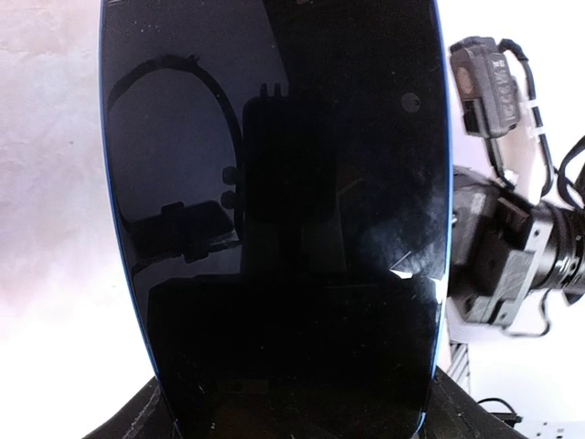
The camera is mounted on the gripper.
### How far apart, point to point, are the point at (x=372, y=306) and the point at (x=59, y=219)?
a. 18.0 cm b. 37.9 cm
a

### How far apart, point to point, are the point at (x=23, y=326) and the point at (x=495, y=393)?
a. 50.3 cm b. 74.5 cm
b

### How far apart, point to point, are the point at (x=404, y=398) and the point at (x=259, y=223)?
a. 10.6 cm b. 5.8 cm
b

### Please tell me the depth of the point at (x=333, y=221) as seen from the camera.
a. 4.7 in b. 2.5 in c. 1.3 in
b

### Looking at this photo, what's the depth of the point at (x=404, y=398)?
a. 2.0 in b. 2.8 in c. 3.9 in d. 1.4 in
b

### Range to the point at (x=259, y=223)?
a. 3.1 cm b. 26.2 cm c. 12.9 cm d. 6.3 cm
d

